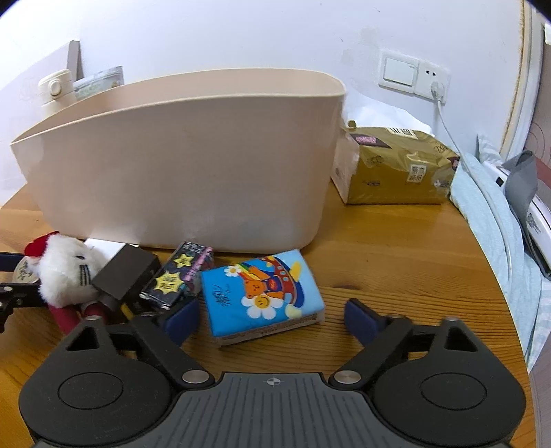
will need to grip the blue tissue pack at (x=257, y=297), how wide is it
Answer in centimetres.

Maybe 6.3 centimetres.

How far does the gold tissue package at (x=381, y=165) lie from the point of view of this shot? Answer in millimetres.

Depth: 215 millimetres.

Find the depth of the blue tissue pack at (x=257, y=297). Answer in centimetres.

Its depth is about 14.1 centimetres.

